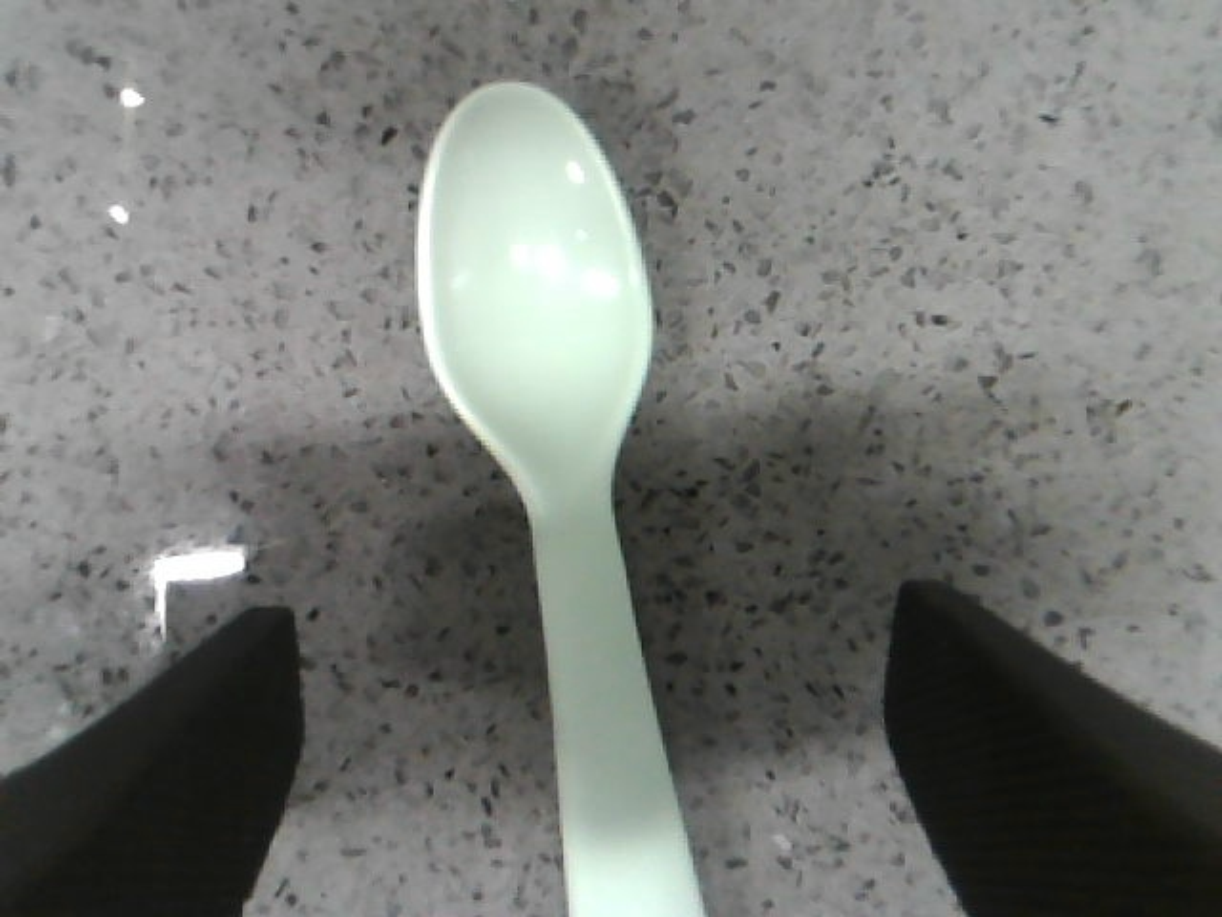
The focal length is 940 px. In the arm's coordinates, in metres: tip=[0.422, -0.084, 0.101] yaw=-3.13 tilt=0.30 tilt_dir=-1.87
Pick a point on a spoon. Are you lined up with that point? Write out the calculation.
Spoon: at (537, 314)
Going straight down, the gripper lands at: (578, 614)
Error right in the image ≈ -0.007 m
Error up in the image ≈ 0.043 m
Image right, in the arm's axes = (cos(yaw), sin(yaw)) = (cos(-3.13), sin(-3.13)) = (-1.000, -0.012)
Image up, in the arm's axes = (-sin(yaw), cos(yaw)) = (0.012, -1.000)
Move = error right * image right + error up * image up = -0.007 * (-1.000, -0.012) + 0.043 * (0.012, -1.000) = (0.008, -0.043) m
Target = tip + move = (0.422, -0.084) + (0.008, -0.043) = (0.430, -0.127) m
Length of the move = sqrt(0.008^2 + (-0.043)^2) = 0.044 m
Lined up (within 0.02 m)? 0.044 >= 0.02, so no
